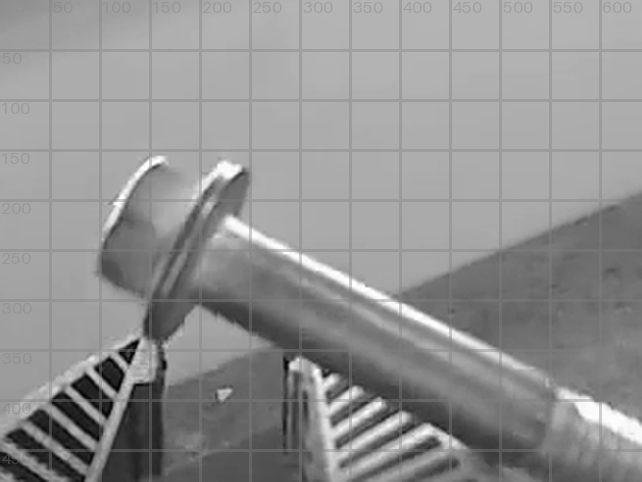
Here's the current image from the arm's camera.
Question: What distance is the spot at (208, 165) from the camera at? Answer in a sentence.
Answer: The camera sees the spot at (208, 165) at a depth of 49.8 cm.

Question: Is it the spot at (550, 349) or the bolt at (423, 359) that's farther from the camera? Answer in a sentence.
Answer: Of the two, the spot at (550, 349) and the bolt at (423, 359), the farther is the spot at (550, 349).

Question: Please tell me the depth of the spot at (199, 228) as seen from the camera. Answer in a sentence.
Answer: Seen from the camera, the spot at (199, 228) lies at a depth of 9.3 cm.

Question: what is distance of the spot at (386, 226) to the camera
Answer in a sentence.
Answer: The range from the camera to the spot at (386, 226) is 54.6 cm.

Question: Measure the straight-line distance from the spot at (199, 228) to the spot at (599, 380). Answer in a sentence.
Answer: As the crow flies, the spot at (199, 228) to the spot at (599, 380) is 38.5 cm.

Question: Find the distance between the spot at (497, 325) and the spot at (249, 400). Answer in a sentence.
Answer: The real-world distance between the spot at (497, 325) and the spot at (249, 400) is approximately 13.8 cm.

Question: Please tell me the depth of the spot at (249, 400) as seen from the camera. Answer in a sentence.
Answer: The spot at (249, 400) has a depth from the camera of 50.3 cm.

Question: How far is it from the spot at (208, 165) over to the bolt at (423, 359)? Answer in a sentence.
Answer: The distance of the spot at (208, 165) from the bolt at (423, 359) is about 41.2 cm.

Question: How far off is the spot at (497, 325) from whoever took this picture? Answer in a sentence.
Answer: In camera coordinates, the spot at (497, 325) has a depth of 50.8 cm.

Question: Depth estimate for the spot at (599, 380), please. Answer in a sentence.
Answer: Seen from the camera, the spot at (599, 380) lies at a depth of 44.6 cm.

